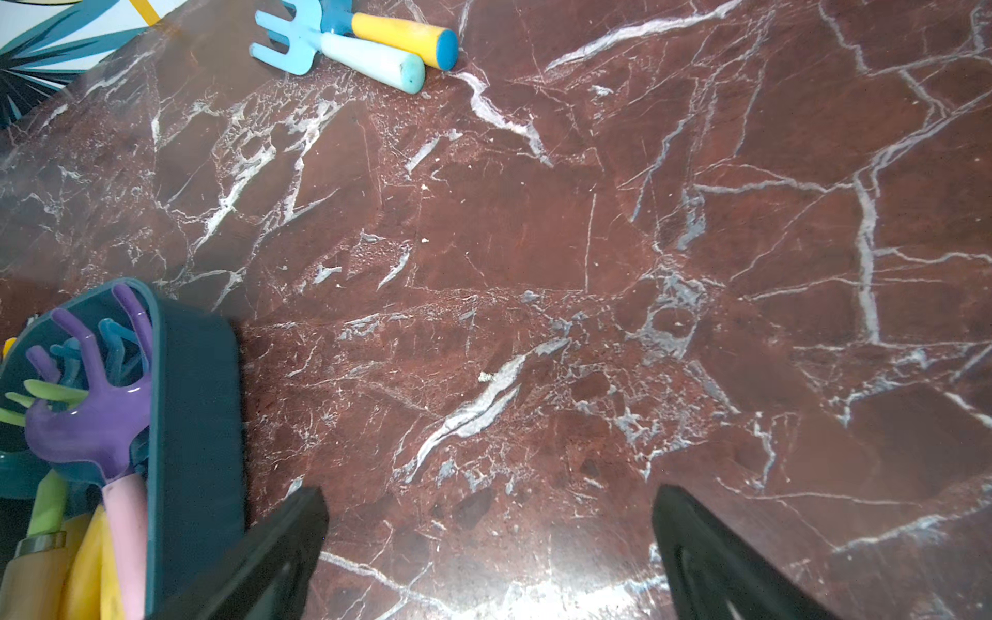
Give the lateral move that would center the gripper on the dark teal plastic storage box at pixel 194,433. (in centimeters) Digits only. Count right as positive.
-18.1
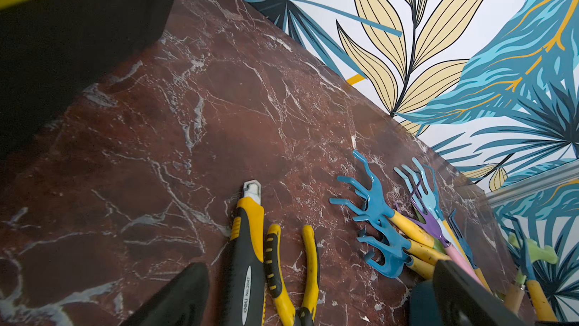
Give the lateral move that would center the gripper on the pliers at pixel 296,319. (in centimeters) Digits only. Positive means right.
-2.2
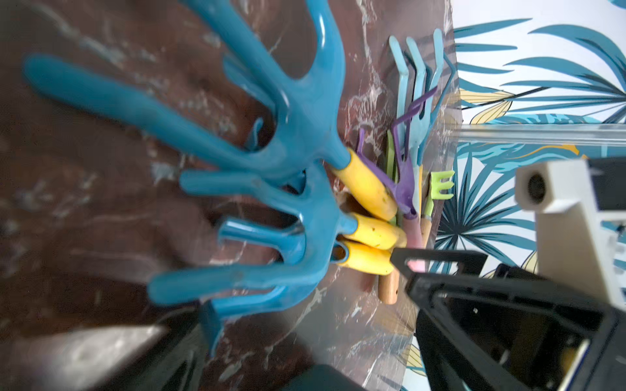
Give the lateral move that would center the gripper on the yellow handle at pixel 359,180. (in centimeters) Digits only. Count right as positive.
3.2
